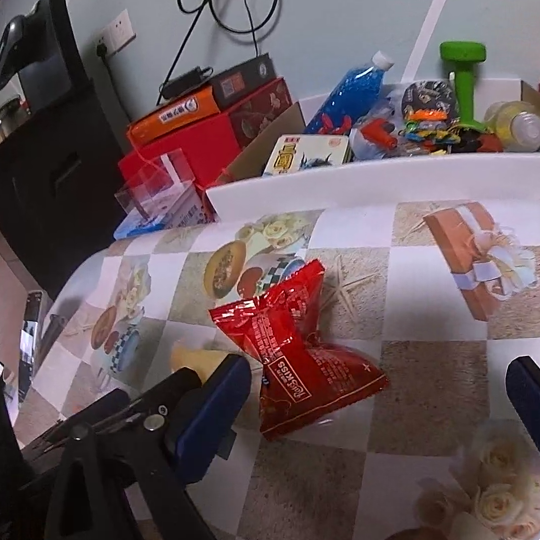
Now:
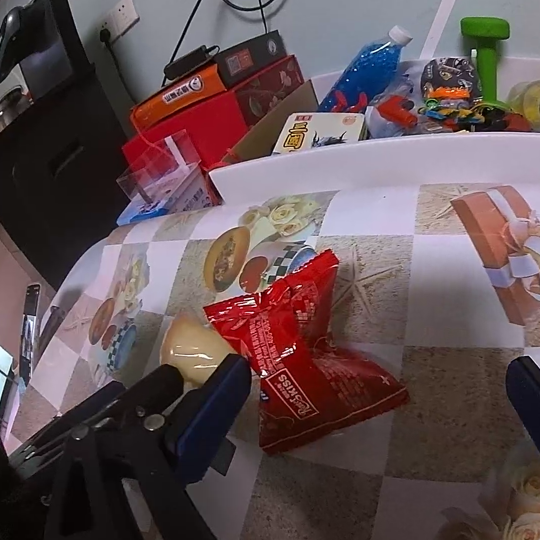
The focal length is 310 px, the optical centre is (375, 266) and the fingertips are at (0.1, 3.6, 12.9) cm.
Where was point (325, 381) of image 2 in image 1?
[316, 367]
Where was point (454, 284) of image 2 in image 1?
[425, 288]
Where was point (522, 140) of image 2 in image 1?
[491, 160]
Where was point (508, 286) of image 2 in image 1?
[473, 288]
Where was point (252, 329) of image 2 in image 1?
[254, 325]
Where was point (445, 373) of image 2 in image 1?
[418, 363]
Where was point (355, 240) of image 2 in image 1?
[339, 252]
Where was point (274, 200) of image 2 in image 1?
[267, 217]
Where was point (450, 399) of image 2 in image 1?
[423, 384]
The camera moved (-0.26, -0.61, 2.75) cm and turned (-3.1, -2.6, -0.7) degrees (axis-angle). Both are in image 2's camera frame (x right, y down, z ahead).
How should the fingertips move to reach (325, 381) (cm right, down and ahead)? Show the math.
Same point in image 1: (316, 367)
Lens distortion: small
Corrected for the turn = (316, 367) rotated by (3.1, 2.6, 0.7) degrees = (330, 347)
Disparity in y = 347 − 381 = -34 px
Pixels from centre = 347 − 266 = 81 px
Depth = (focal length × move down − pixels from centre × move ahead) ÷ disparity = (310 × (-0.61) − 81 × 2.75) ÷ (-34) = (-189.1 − 222.75) ÷ (-34) = -411.85 ÷ (-34) = 12.1 cm
Right of the camera ≈ -2.1 cm
Down from the camera ≈ 4.8 cm
Offset = (right, down, depth) − fingertips = (-2.1, 4.8, 12.1) − (0.1, 3.6, 12.9) = (-2.2, 1.2, -0.8) cm
Is that point where the fingertips would close? maybe
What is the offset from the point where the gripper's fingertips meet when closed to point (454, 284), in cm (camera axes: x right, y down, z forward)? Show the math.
Same point in image 1: (425, 288)
Lens distortion: small
Corrected for the turn = (425, 288) rotated by (3.1, 2.6, 0.7) degrees = (439, 272)
Disparity in x = 439 − 454 = -15 px
Pixels from centre = 439 − 375 = 64 px
Depth = (focal length × move right − pixels from centre × move ahead) ÷ disparity = (310 × (-0.26) − 64 × 2.75) ÷ (-15) = (-80.6 − 176) ÷ (-15) = -256.6 ÷ (-15) = 17.1 cm
Right of the camera = (x − centre x) × depth ÷ focal length = (454 − 375) × 17.1 ÷ 310 = 4.4 cm
Down from the camera = (y − centre y) × depth ÷ focal length = (284 − 266) × 17.1 ÷ 310 = 1.0 cm
Offset = (right, down, depth) − fingertips = (4.4, 1.0, 17.1) − (0.1, 3.6, 12.9) = (4.3, -2.6, 4.2) cm
Is that point where the fingertips would close? no
